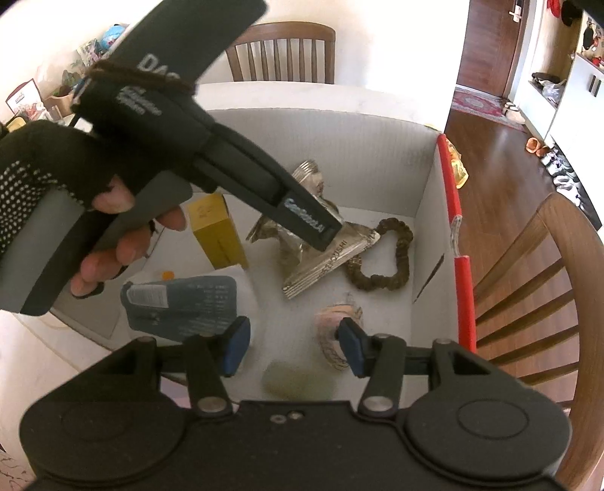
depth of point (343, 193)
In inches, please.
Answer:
10.5 in
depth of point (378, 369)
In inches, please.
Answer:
2.9 in
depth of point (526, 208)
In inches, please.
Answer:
47.9 in
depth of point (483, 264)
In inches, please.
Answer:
41.8 in
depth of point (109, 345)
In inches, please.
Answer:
8.4 in
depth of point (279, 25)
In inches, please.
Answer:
31.2 in
